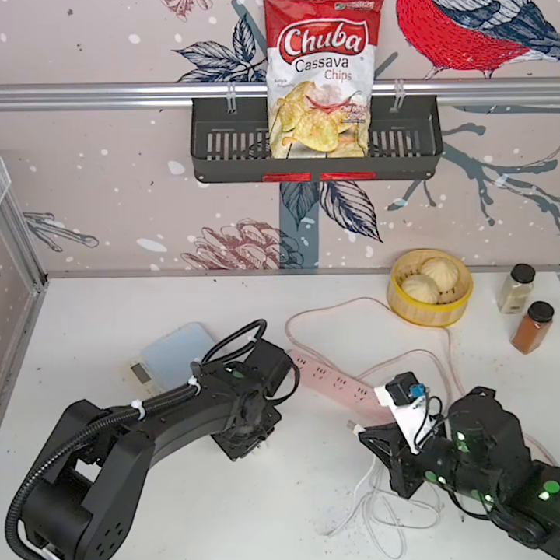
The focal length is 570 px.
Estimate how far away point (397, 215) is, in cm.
119.9
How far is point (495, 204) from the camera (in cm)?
118.1
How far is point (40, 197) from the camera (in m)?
1.129
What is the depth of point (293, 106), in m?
0.875
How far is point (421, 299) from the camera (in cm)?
110.9
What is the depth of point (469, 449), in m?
0.599
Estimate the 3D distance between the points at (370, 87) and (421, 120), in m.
0.122
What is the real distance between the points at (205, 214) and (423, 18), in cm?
53.5
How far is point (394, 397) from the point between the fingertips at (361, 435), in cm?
12.5
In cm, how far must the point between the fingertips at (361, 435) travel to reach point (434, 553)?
24.8
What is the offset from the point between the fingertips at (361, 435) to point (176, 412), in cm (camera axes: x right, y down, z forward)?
-21.9, -6.3, -18.8
